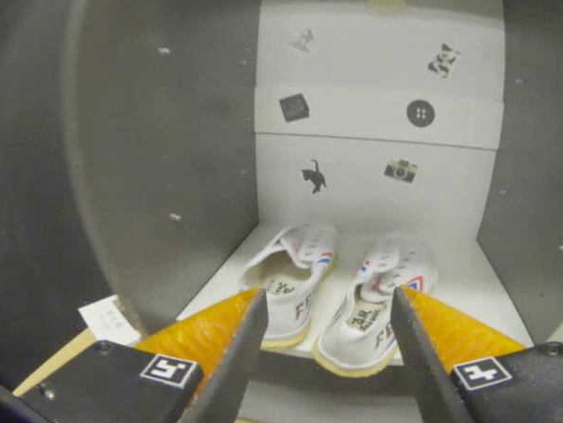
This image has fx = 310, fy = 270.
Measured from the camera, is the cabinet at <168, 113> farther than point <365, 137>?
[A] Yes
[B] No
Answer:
B
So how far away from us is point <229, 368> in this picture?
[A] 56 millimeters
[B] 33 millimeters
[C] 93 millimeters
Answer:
C
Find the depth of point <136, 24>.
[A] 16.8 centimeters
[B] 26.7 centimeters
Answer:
A
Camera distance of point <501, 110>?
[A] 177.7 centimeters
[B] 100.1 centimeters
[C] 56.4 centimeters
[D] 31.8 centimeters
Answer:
D
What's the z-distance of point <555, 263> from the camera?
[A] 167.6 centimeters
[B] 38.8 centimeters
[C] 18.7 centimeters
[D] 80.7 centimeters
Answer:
C
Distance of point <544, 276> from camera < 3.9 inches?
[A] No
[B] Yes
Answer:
A
